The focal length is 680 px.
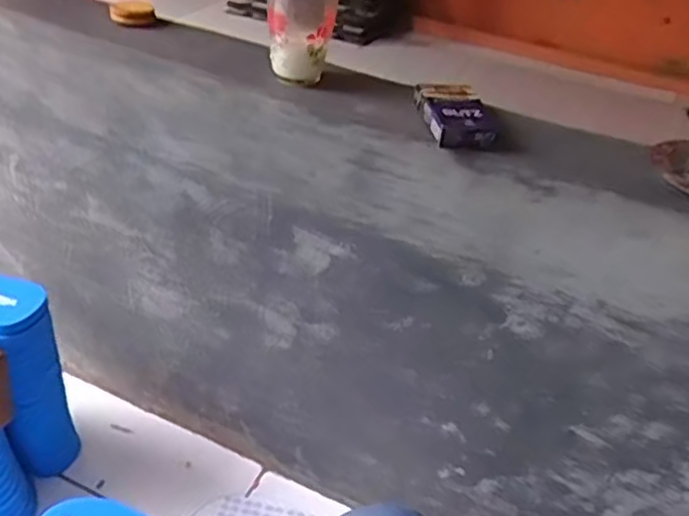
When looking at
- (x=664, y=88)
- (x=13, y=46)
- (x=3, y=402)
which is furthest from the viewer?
(x=664, y=88)

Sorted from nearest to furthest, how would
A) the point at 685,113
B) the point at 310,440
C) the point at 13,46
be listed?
the point at 13,46 < the point at 310,440 < the point at 685,113

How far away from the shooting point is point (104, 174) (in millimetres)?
770

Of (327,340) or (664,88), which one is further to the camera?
(664,88)

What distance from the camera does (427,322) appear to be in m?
0.67

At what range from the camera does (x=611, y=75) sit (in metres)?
1.89

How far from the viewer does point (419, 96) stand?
2.012 feet

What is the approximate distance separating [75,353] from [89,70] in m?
0.45

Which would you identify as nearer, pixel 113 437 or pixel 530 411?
pixel 530 411

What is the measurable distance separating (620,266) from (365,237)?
0.23 metres

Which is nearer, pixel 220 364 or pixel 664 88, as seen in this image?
pixel 220 364

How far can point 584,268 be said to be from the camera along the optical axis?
56.6 centimetres

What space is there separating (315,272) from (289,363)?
140 millimetres

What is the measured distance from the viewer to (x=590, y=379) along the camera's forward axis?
0.62 m

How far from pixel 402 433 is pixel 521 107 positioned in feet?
4.96

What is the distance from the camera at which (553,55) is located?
1.93 metres

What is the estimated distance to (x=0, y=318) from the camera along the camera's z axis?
712 mm

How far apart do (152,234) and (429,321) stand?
13.44 inches

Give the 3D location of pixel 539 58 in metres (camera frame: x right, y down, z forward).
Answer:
(0.557, -0.571, 1.930)

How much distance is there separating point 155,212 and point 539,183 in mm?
430

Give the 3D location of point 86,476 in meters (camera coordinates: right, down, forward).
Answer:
(-0.330, 0.279, 0.877)

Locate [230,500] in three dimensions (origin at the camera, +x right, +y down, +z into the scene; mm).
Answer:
(-144, 306, 863)

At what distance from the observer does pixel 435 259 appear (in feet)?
2.07
